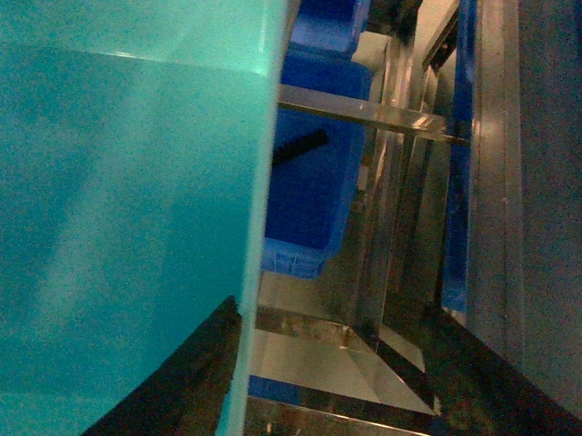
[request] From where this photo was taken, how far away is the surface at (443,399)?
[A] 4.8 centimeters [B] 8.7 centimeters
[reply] B
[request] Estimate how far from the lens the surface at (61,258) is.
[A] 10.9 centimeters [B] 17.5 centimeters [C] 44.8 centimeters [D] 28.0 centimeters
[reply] B
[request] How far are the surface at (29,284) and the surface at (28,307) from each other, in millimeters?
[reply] 11 millimeters.
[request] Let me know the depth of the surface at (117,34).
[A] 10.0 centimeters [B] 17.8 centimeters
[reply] B
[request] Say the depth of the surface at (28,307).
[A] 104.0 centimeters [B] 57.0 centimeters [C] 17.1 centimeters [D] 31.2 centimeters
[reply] C
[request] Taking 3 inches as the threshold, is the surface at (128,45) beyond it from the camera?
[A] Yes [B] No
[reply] A
